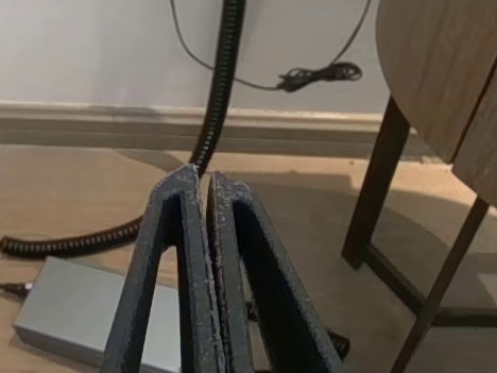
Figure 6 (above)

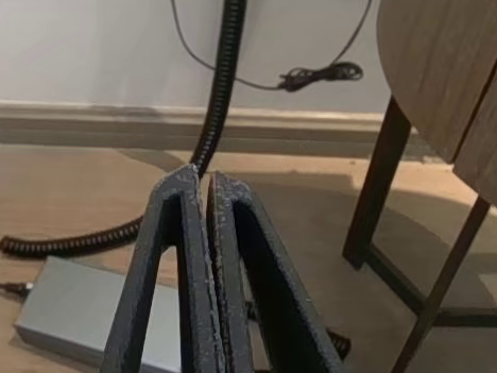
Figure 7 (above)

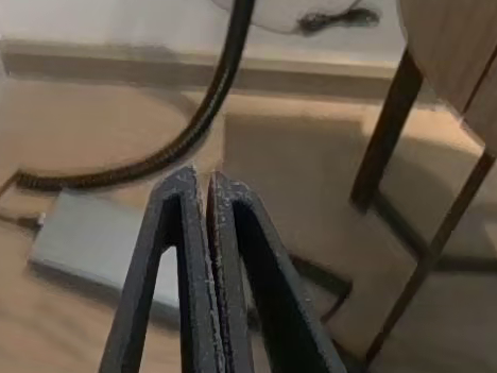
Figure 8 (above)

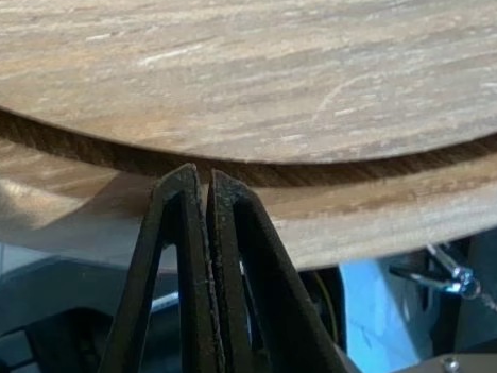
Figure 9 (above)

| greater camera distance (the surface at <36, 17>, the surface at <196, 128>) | surface at <196, 128> |
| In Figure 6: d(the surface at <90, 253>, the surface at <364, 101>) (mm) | 408 |
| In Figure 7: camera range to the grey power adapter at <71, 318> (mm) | 743 |
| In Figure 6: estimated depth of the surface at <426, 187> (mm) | 1000 |
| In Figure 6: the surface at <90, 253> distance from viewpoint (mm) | 869 |
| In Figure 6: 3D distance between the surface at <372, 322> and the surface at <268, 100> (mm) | 313 |
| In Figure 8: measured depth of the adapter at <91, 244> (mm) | 778 |
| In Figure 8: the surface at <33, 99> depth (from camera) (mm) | 961 |
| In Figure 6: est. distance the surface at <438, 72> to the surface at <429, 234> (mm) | 550 |
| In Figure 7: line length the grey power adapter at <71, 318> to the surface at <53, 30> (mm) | 354 |
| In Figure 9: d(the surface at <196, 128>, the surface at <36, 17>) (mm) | 38 |
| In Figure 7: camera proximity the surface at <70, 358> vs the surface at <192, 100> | surface at <70, 358> |
